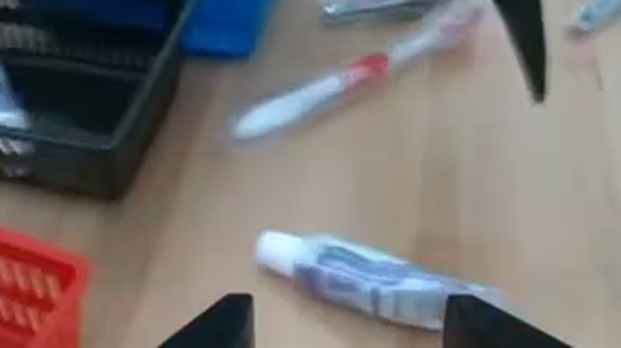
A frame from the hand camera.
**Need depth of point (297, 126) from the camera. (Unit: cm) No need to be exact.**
36

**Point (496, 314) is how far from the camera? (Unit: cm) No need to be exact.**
10

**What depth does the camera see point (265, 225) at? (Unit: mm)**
316

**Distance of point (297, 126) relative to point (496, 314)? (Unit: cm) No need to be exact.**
27

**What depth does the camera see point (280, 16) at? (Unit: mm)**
422

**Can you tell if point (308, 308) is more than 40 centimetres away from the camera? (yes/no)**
no

